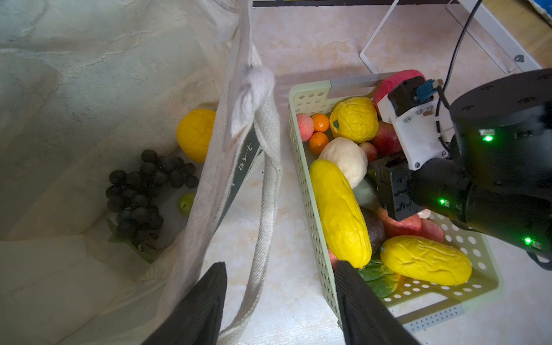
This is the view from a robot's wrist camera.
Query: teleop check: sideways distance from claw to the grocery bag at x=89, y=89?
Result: Left 18.9 centimetres
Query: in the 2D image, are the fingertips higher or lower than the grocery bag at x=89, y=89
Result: Lower
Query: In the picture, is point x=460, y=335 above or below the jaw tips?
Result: Below
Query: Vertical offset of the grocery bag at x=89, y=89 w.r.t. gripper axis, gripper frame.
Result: Up 6.4 centimetres
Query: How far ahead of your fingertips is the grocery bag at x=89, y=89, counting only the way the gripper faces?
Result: 14.6 centimetres
